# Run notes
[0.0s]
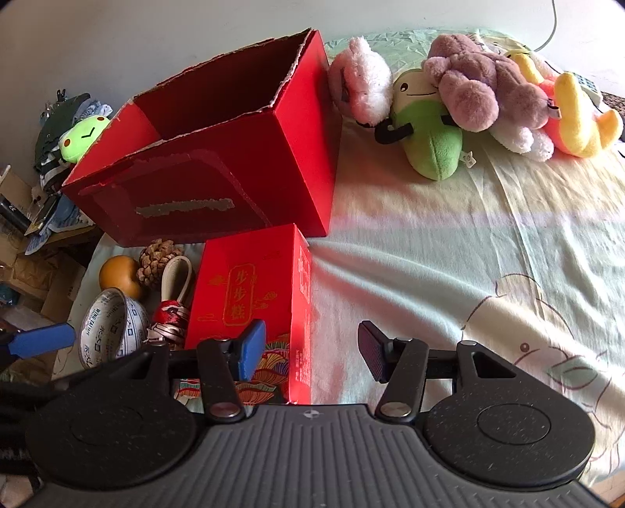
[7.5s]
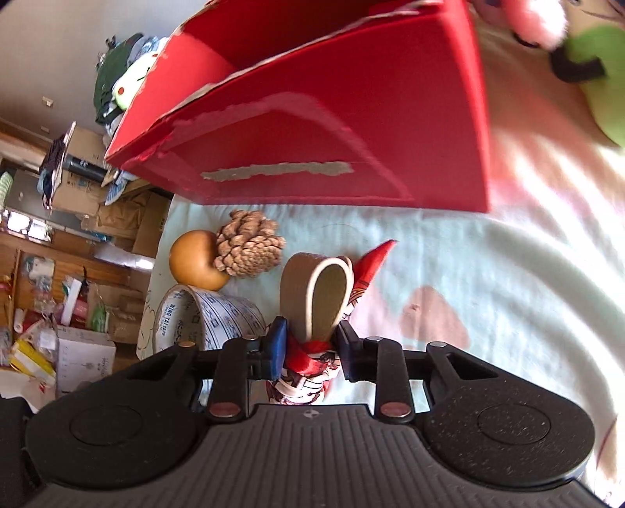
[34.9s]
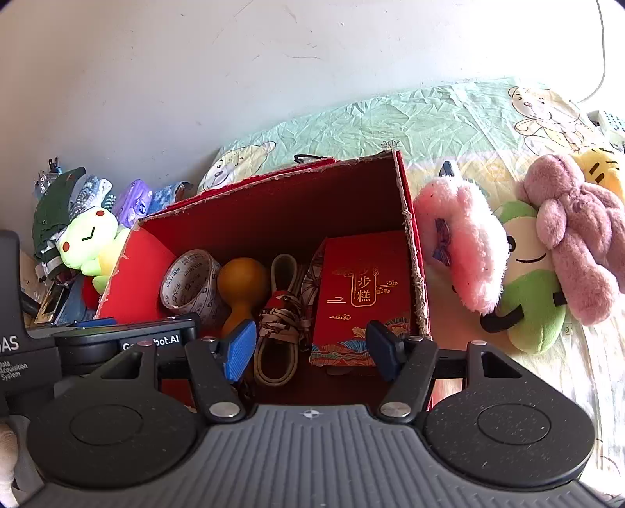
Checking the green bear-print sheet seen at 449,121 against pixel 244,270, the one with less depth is pixel 244,270.
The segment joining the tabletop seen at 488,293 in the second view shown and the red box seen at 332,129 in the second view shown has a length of 11.7 centimeters.
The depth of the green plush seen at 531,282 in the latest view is 17.6 centimeters.
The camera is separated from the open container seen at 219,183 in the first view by 21.6 centimeters.
